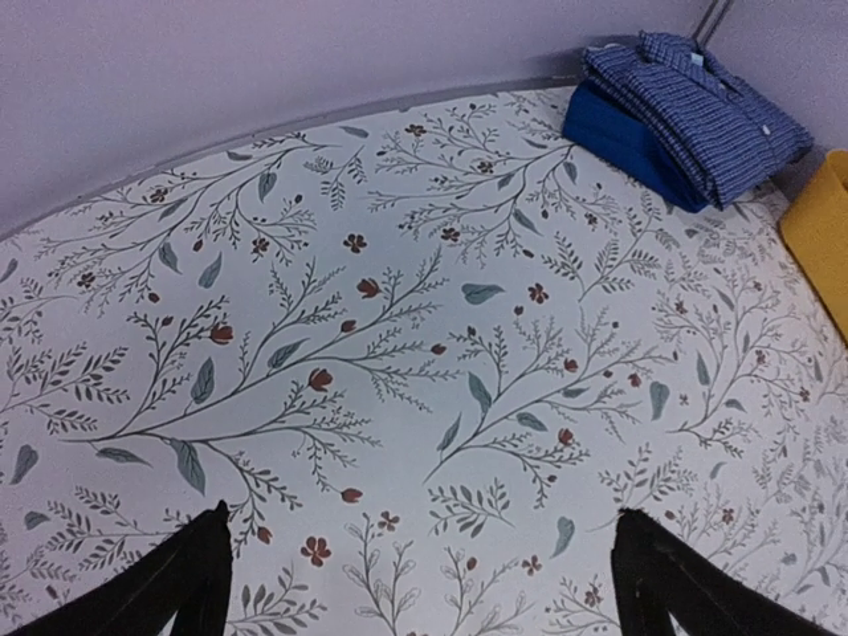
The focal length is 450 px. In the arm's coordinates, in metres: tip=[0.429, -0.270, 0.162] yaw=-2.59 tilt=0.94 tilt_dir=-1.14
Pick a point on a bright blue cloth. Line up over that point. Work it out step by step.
Bright blue cloth: at (599, 125)
Going straight down, the gripper lands at: (374, 535)
Error right in the picture ≈ 0.207 m
Error up in the picture ≈ 0.362 m
Picture right, in the arm's axes = (cos(yaw), sin(yaw)) = (cos(-2.59), sin(-2.59)) = (-0.852, -0.524)
Picture up, in the arm's axes = (-sin(yaw), cos(yaw)) = (0.524, -0.852)
Move = error right · picture right + error up · picture up = 0.207 · (-0.852, -0.524) + 0.362 · (0.524, -0.852) = (0.013, -0.417) m
Goal = tip + move = (0.429, -0.270) + (0.013, -0.417) = (0.442, -0.687) m
Length of the move = √(0.013² + (-0.417)²) = 0.417 m
Lined up before moving (within 0.02 m)? 0.417 ≥ 0.02, so no
